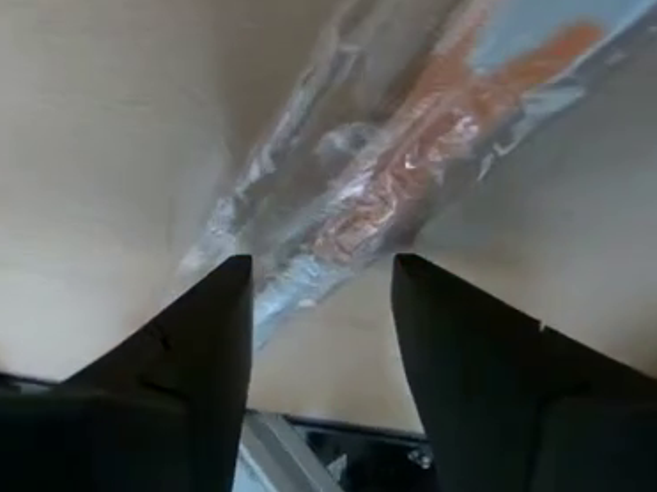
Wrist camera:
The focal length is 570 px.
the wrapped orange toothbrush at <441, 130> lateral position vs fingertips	right by 1.6 cm
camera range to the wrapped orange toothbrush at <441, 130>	8.6 cm
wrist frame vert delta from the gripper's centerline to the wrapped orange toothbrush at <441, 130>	up by 3.2 cm
